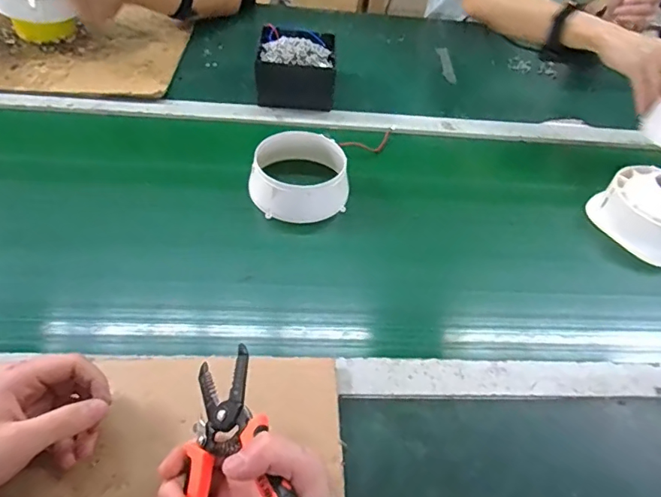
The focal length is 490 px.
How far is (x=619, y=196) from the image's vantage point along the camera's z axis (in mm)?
622

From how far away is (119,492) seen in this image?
36.9cm

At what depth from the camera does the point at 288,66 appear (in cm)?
73.7

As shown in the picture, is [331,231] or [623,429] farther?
[331,231]

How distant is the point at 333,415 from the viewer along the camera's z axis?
420mm

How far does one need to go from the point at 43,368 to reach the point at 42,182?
1.044 ft

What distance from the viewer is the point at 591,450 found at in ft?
1.377

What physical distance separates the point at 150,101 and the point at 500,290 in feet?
1.890

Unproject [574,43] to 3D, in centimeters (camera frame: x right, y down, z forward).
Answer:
(36.3, -30.3, 71.8)

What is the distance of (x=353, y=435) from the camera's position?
16.40 inches

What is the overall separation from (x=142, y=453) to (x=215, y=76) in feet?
2.139

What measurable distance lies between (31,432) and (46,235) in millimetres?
287

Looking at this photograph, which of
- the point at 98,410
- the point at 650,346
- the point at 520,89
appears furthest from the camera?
the point at 520,89

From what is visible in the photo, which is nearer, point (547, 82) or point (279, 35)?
point (279, 35)

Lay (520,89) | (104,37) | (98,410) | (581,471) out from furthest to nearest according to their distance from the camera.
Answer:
1. (520,89)
2. (104,37)
3. (581,471)
4. (98,410)

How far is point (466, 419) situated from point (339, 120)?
1.620 ft

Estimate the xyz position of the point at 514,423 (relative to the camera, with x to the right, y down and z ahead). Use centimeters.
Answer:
(16.7, 15.8, 43.7)

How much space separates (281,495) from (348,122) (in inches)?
23.05

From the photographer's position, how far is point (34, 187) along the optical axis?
0.596 m

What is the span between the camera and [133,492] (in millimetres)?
370

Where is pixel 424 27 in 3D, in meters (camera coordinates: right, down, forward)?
(0.202, -0.470, 1.044)

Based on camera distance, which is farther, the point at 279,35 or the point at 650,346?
the point at 279,35

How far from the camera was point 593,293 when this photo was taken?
56.2 cm
